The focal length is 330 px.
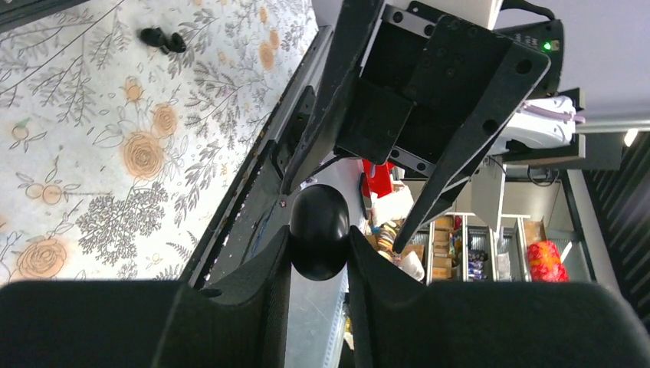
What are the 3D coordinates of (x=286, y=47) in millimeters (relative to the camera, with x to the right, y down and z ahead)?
(-65, -227, 531)

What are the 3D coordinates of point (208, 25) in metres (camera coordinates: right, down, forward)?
(-0.129, -0.177, 0.359)

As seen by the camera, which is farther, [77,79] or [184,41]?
[184,41]

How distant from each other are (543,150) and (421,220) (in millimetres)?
390

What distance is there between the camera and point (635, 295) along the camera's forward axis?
345.5cm

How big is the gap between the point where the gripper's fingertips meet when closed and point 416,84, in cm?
10.8

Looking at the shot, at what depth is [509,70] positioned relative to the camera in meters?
0.165

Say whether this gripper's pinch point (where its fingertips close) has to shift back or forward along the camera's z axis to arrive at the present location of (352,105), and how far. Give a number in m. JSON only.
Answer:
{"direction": "forward", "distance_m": 0.063}

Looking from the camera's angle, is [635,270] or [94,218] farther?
[635,270]

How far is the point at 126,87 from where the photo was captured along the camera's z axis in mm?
266

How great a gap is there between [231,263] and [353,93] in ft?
0.921

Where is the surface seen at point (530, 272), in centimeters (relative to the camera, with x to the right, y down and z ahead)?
(223.9, 93.2, 358.0)

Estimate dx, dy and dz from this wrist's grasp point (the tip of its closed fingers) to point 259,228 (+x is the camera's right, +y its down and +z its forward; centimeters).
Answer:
(-9.2, 3.8, 31.2)

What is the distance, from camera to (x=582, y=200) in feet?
13.493

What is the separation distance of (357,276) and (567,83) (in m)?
0.847

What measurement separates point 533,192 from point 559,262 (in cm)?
108.1

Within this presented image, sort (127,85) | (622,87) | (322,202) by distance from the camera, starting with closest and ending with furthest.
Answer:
(322,202), (127,85), (622,87)

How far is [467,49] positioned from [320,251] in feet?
0.456

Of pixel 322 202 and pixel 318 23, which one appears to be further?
pixel 318 23

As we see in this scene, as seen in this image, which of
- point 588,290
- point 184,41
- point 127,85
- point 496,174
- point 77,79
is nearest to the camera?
point 588,290

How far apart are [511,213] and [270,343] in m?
4.843

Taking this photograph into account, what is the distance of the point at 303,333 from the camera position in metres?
0.604

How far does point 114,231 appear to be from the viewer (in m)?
0.258

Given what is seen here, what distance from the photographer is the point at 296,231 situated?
12.4 cm

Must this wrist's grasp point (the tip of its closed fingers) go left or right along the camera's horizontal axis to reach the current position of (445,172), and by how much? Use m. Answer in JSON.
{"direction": "right", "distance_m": 0.062}

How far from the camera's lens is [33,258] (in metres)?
0.207

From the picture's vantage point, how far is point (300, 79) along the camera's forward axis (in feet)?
1.906
